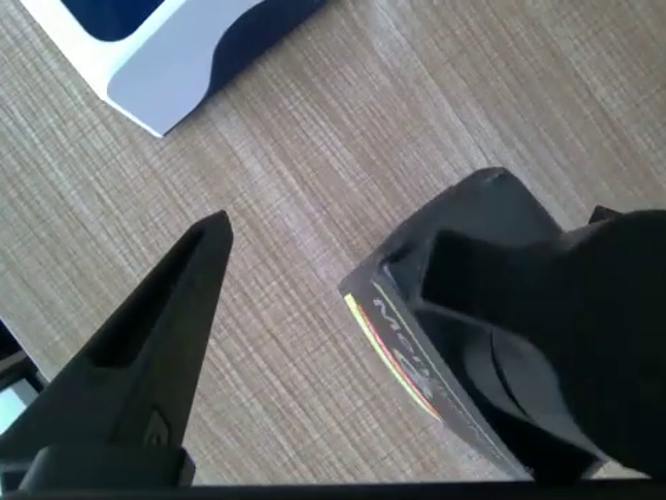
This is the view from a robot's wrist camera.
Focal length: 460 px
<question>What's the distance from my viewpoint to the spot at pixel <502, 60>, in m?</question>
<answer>0.18 m.</answer>
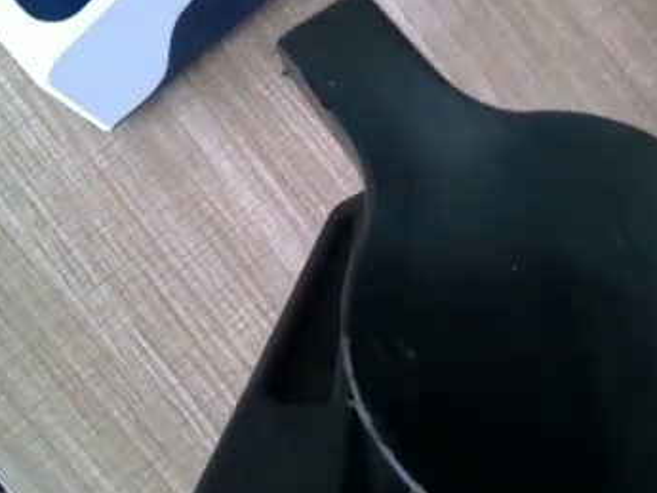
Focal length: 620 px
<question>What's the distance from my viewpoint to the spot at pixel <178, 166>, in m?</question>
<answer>0.22 m.</answer>
